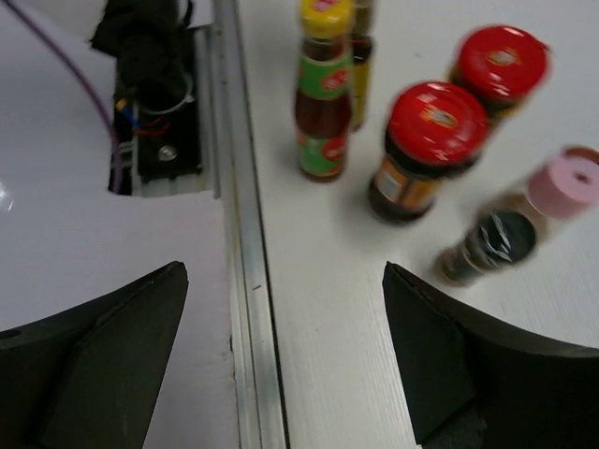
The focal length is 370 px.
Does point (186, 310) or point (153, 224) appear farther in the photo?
point (153, 224)

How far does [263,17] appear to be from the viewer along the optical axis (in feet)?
1.522

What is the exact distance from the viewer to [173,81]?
0.371 m

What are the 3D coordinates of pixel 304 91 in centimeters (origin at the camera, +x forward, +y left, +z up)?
(26.8, -0.4, 10.2)

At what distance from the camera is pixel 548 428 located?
5.5cm

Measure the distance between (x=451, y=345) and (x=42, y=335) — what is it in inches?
3.47

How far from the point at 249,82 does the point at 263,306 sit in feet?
0.856

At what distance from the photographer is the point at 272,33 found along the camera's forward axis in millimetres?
454

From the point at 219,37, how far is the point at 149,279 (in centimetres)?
43.3

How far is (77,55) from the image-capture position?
45.2 cm

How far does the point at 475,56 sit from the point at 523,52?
34 millimetres

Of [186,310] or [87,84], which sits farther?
[87,84]

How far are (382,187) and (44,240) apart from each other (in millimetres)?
339

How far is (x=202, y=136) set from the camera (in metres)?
0.408

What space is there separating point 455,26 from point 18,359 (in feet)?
1.728

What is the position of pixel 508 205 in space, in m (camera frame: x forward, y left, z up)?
(0.320, -0.184, 0.022)

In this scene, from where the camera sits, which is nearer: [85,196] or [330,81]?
[330,81]

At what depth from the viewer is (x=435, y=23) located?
0.447 meters

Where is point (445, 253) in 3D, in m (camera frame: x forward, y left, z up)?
(0.328, -0.131, -0.021)

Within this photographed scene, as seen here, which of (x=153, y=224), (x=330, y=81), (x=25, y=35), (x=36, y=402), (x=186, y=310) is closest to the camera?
(x=36, y=402)

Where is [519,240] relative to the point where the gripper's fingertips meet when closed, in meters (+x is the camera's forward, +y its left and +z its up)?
(0.096, -0.155, 0.009)

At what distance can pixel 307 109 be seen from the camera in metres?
0.281

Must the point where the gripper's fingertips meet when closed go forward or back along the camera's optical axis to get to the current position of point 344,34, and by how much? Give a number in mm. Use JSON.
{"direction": "forward", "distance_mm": 75}

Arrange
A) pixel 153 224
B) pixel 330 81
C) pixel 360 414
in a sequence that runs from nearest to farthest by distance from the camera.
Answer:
pixel 330 81
pixel 360 414
pixel 153 224

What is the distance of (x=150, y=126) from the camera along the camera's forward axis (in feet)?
1.329

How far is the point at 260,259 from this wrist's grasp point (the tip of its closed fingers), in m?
0.216

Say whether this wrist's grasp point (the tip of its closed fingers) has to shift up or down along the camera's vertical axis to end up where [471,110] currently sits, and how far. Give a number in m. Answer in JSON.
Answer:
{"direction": "up", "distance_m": 0.098}
